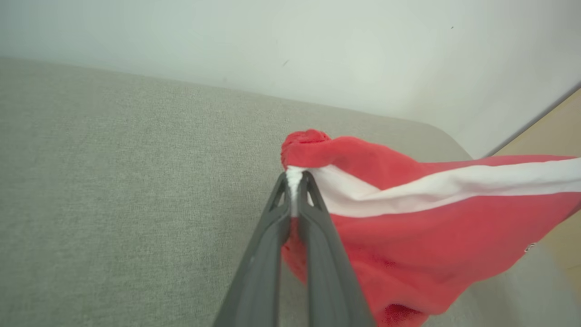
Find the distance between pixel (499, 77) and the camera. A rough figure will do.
69 centimetres.

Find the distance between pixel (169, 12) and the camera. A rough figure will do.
37 centimetres.

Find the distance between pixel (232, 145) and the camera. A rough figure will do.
25 centimetres.

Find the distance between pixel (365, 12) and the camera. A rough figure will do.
45 centimetres.

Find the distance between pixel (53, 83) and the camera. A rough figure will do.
22 centimetres.

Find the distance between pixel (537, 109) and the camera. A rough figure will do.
88 centimetres.

